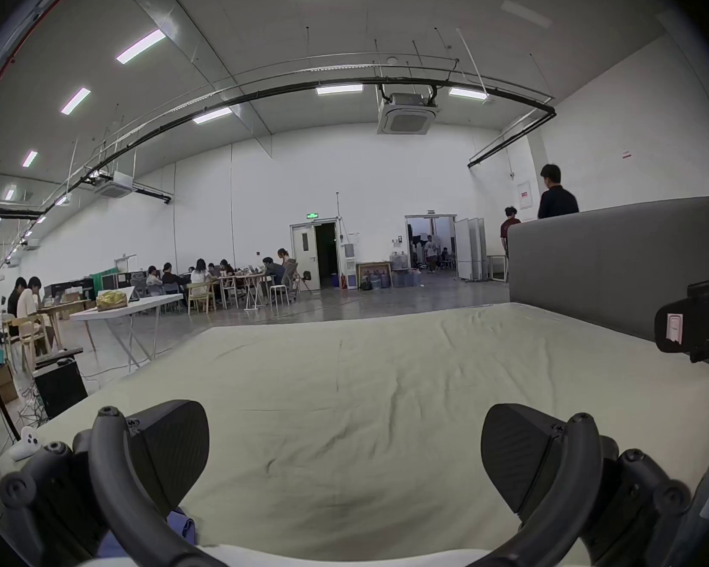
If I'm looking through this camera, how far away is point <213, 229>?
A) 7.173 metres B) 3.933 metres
A
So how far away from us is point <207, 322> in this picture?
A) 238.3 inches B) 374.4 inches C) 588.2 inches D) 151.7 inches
D
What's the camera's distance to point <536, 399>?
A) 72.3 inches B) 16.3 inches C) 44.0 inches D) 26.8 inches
B
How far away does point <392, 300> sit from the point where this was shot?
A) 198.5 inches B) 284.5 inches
A
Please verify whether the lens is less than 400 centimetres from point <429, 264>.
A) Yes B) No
B
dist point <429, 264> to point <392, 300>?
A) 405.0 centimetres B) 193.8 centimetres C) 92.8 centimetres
A
